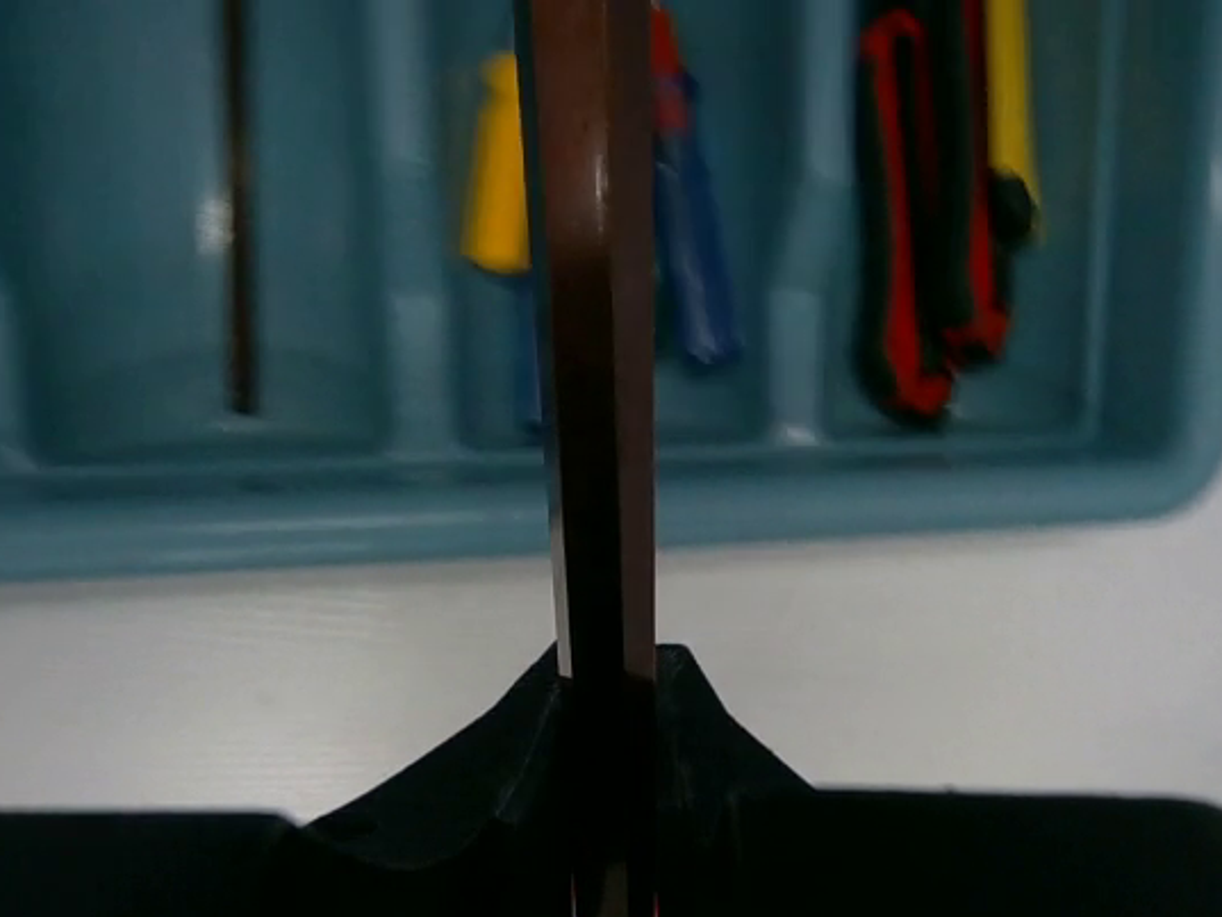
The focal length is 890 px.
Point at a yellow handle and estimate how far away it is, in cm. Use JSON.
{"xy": [494, 221], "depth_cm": 28.7}
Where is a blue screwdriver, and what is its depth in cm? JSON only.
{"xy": [688, 217], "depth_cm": 30.0}
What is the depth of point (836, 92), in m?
0.265
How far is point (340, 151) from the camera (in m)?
0.285
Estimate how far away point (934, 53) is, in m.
0.315
